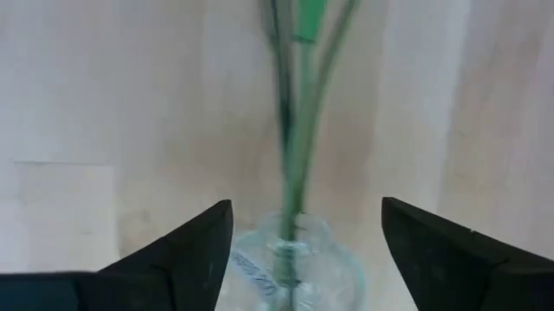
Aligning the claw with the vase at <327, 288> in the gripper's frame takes 0.020 m to the right and 0.082 m down.
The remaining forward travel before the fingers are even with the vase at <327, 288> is 0.041 m.
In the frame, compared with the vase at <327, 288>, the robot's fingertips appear higher.
